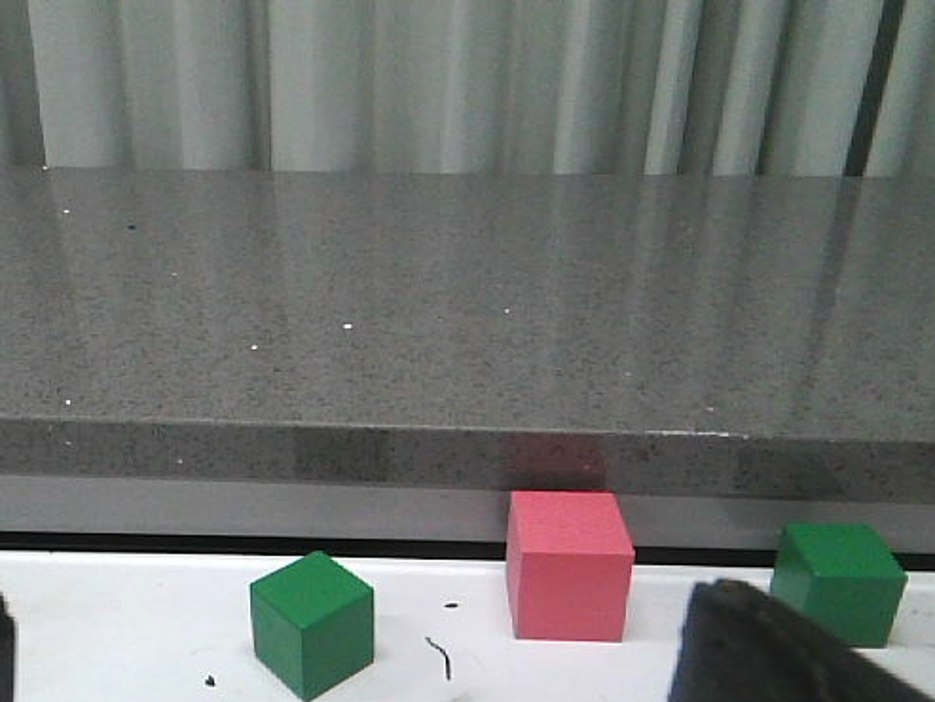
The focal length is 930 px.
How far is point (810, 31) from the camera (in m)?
1.02
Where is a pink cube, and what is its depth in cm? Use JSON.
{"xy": [568, 539], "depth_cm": 50.1}
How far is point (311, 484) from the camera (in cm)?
56.8
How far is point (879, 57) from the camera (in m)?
1.03
